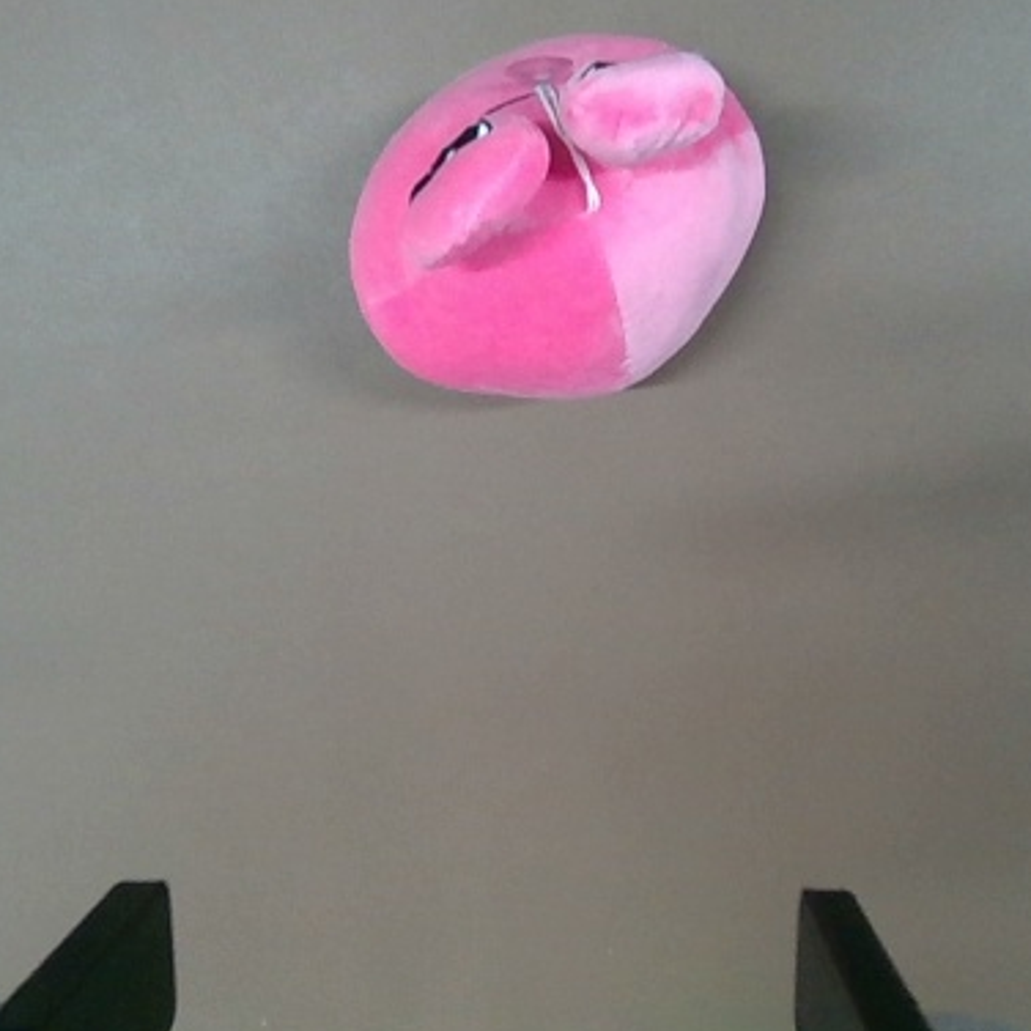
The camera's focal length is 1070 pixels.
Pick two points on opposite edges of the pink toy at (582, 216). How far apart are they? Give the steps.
Real span ≈ 16.8 cm
Endpoints: (355, 216), (760, 216)
Span in pixels = 760 - 355 = 405 px
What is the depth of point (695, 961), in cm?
63.3
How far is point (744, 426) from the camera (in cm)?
55.0
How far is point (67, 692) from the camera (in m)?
0.604
